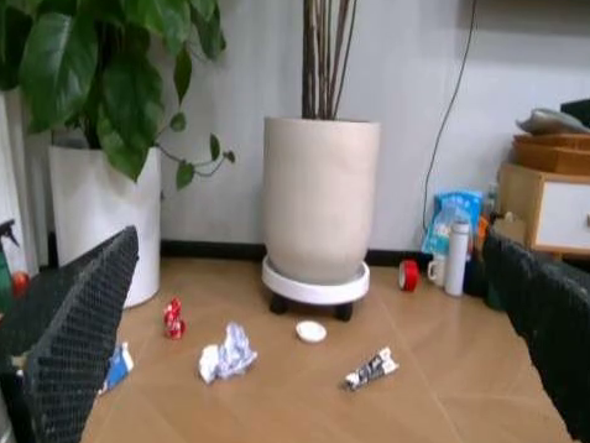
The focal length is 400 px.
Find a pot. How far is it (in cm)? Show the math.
Location: (318, 162)
Opposite edges: (264, 199), (373, 204)
Size in the image = √((373 − 264)² + (204 − 199)²) = 109 px
True size ≈ 36.3 cm
Depth = focal length × true size ÷ size in the image = 400 × 36.3 ÷ 109 = 133.2 cm
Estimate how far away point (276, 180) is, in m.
1.323
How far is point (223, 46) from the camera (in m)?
1.654
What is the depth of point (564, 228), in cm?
148.7
